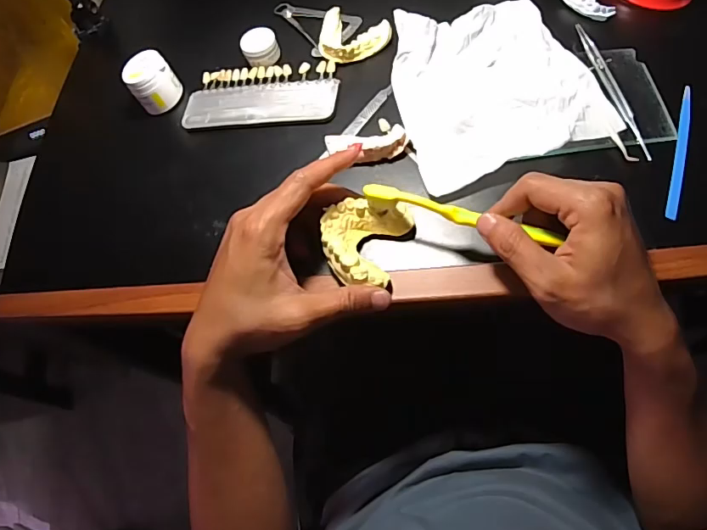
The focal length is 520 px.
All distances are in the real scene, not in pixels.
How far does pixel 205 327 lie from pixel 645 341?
10.95 inches

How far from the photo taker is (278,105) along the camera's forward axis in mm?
438

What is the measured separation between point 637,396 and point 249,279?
274 millimetres

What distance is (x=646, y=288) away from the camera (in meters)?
0.275

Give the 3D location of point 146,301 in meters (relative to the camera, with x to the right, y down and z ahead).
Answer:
(-0.169, 0.030, 0.399)

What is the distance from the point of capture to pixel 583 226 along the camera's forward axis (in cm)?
27.7

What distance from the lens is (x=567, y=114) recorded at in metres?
0.374

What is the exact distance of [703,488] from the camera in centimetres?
30.7

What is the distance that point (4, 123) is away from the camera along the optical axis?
76.2cm

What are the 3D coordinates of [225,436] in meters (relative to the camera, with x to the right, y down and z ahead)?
(-0.091, 0.121, 0.348)

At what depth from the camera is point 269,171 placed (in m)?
0.425

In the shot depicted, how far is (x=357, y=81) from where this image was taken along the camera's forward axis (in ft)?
1.436

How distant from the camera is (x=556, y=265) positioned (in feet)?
0.939

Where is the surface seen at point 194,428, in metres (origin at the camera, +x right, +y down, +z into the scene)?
(-0.114, 0.116, 0.347)
